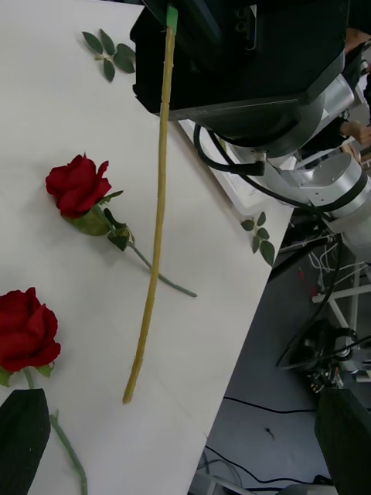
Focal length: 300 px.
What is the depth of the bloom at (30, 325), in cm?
28.4
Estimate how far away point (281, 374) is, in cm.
205.5
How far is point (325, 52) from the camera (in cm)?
14.2
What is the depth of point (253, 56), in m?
0.158
